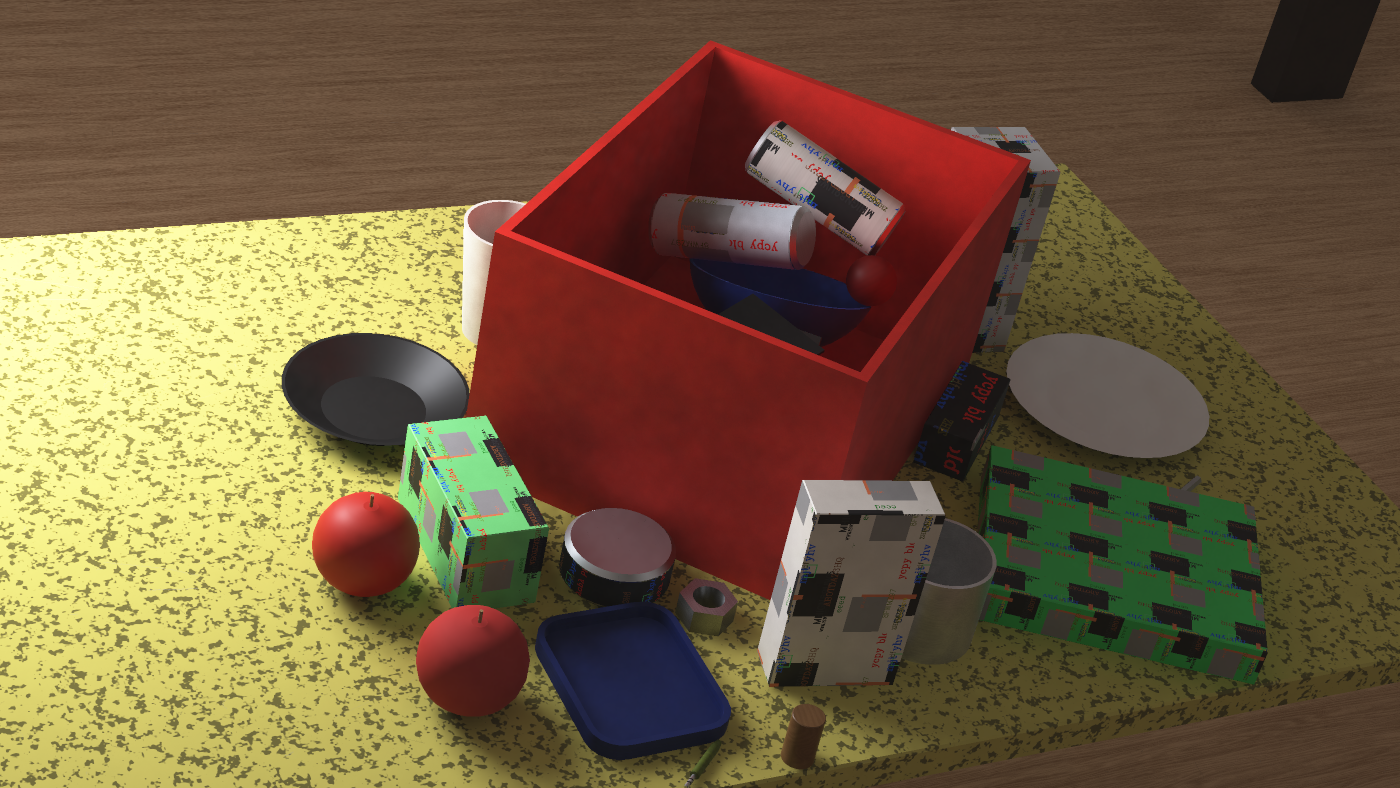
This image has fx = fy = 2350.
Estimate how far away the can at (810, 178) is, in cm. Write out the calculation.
Actual size ≈ 13.5 cm
Opposite edges: (757, 142), (891, 233)
Size in pixels = √((891 − 757)² + (233 − 142)²) = 162 px
Distance = focal length × actual size ÷ size in pixels = 2350 × 13.5 ÷ 162 = 195.8 cm
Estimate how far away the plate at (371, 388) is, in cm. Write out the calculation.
Actual size ≈ 14.9 cm
Opposite edges: (282, 374), (467, 404)
Size in pixels = √((467 − 282)² + (404 − 374)²) = 187 px
Distance = focal length × actual size ÷ size in pixels = 2350 × 14.9 ÷ 187 = 187.2 cm
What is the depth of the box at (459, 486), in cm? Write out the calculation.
Actual size ≈ 15.6 cm
Opposite edges: (427, 422), (518, 604)
Size in pixels = √((518 − 427)² + (604 − 422)²) = 203 px
Distance = focal length × actual size ÷ size in pixels = 2350 × 15.6 ÷ 203 = 180.6 cm
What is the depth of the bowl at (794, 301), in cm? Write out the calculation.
Actual size ≈ 14.7 cm
Opposite edges: (690, 269), (859, 322)
Size in pixels = √((859 − 690)² + (322 − 269)²) = 177 px
Distance = focal length × actual size ÷ size in pixels = 2350 × 14.7 ÷ 177 = 195.2 cm
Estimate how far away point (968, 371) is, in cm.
202.1
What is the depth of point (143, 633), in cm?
163.8
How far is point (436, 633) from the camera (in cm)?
160.1
